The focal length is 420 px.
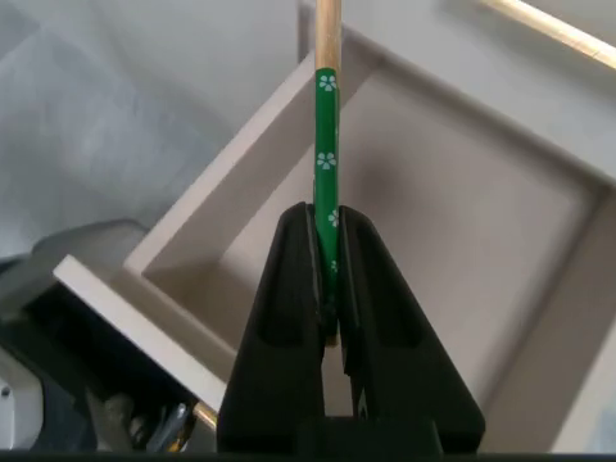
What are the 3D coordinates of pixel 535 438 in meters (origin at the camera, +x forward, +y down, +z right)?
(0.333, 0.161, 0.177)

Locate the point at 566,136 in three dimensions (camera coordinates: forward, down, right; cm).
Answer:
(28.8, -6.4, 17.4)

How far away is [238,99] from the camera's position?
0.57 m

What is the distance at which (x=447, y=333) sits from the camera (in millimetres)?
452

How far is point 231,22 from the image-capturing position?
0.43 meters

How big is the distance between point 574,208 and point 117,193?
31.16 inches

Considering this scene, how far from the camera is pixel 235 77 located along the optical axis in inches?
20.42

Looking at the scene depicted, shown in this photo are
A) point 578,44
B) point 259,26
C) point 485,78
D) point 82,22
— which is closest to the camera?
point 578,44

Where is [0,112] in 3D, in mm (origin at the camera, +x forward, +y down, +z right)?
(917, -267, -690)

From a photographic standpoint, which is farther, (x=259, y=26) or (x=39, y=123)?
(x=39, y=123)

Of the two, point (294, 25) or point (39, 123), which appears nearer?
point (294, 25)

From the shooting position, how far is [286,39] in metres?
0.39

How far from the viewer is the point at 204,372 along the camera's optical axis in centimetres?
28.4

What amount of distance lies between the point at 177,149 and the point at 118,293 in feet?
2.04

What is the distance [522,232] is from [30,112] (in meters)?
1.00

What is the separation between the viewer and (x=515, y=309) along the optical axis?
45.2 centimetres

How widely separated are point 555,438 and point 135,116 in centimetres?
91.3

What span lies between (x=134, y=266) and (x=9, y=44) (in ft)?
3.08

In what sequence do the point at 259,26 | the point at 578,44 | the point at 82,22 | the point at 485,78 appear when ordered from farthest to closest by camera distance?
1. the point at 82,22
2. the point at 259,26
3. the point at 485,78
4. the point at 578,44

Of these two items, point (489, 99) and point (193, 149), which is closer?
point (489, 99)

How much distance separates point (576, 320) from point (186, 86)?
58.9 cm

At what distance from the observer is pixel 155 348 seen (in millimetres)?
293

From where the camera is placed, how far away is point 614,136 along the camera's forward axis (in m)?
0.27
